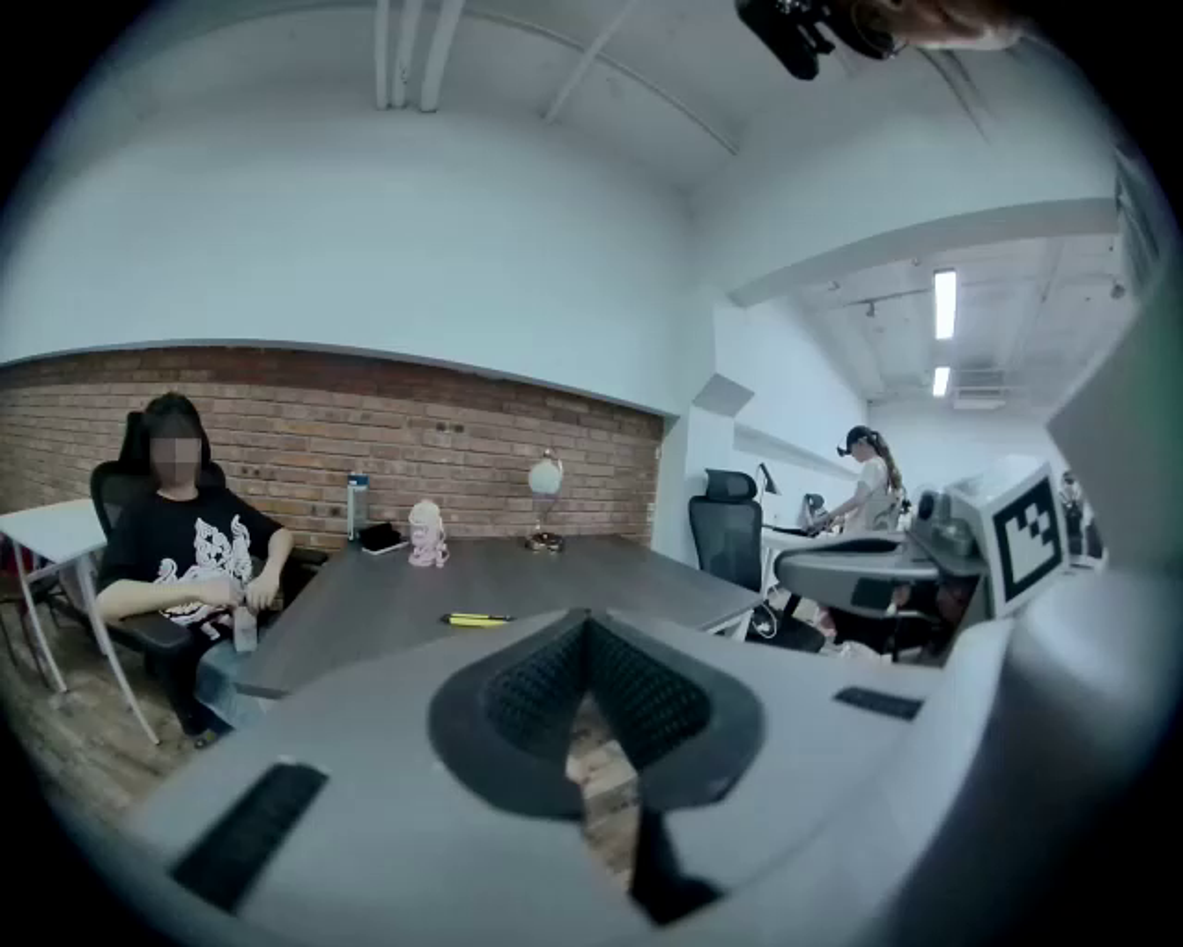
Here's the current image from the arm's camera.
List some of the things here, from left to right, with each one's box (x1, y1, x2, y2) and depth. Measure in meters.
1. black wallet: [359, 523, 403, 555]; 0.820 m
2. black office chair: [689, 470, 778, 640]; 1.332 m

